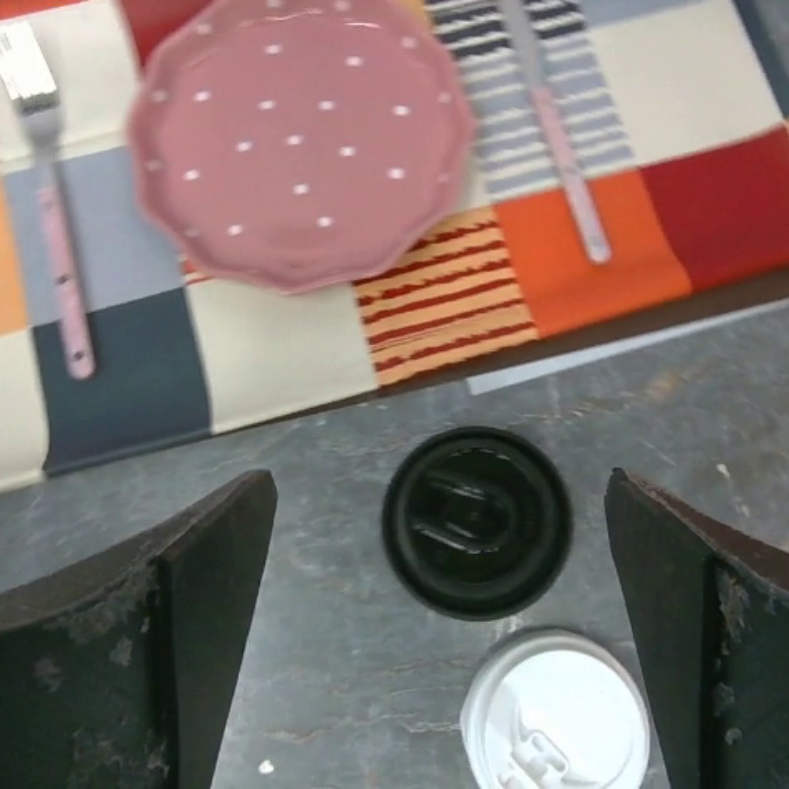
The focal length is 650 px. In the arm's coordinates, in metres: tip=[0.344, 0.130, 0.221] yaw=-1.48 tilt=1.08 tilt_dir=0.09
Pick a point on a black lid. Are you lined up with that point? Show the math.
Black lid: pixel (478, 522)
Spot straight below the gripper: (443, 508)
Gap right in the image ≈ 0.015 m
Gap up in the image ≈ -0.006 m
Image right, in the arm's axes = (cos(yaw), sin(yaw)) = (cos(-1.48), sin(-1.48)) = (0.091, -0.996)
Image up, in the arm's axes = (-sin(yaw), cos(yaw)) = (0.996, 0.091)
Move = gap right · image right + gap up · image up = 0.015 · (0.091, -0.996) + (-0.006) · (0.996, 0.091) = (-0.005, -0.015) m
Target = tip + move = (0.344, 0.130) + (-0.005, -0.015) = (0.339, 0.115) m
Length of the move = √((-0.005)² + (-0.015)²) = 0.016 m
Lined up (within 0.02 m)? 0.016 < 0.02, so yes
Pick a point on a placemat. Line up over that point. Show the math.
Placemat: pixel (713, 188)
Spot straight below the gripper: (443, 508)
Gap right in the image ≈ 0.162 m
Gap up in the image ≈ 0.187 m
Image right, in the arm's axes = (cos(yaw), sin(yaw)) = (cos(-1.48), sin(-1.48)) = (0.091, -0.996)
Image up, in the arm's axes = (-sin(yaw), cos(yaw)) = (0.996, 0.091)
Move = gap right · image right + gap up · image up = 0.162 · (0.091, -0.996) + 0.187 · (0.996, 0.091) = (0.201, -0.144) m
Target = tip + move = (0.344, 0.130) + (0.201, -0.144) = (0.545, -0.014) m
Length of the move = √(0.201² + (-0.144)²) = 0.247 m
Already lined up (within 0.02 m)? 0.247 ≥ 0.02, so no
